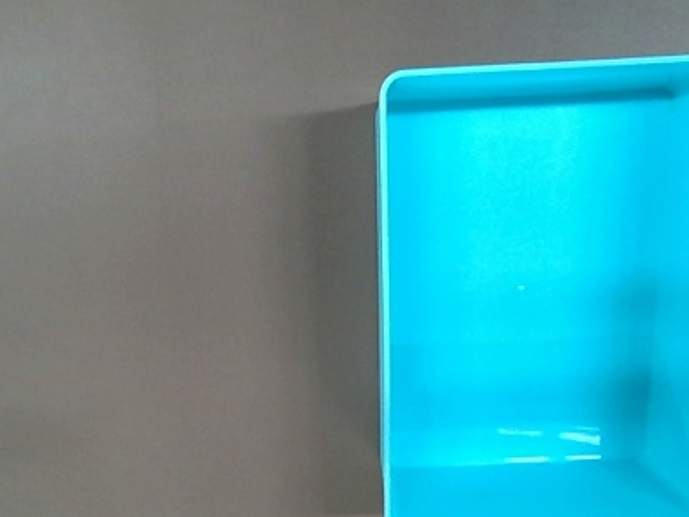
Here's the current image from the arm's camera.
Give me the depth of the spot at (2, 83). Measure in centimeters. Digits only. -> 50.2
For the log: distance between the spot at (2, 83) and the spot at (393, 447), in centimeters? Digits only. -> 42.5
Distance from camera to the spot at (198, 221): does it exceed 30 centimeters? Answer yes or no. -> Yes
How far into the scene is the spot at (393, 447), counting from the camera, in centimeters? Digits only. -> 56.7
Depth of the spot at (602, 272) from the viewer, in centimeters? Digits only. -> 55.9
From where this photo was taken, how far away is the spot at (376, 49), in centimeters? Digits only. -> 52.1
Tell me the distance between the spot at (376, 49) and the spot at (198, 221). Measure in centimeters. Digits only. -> 18.5
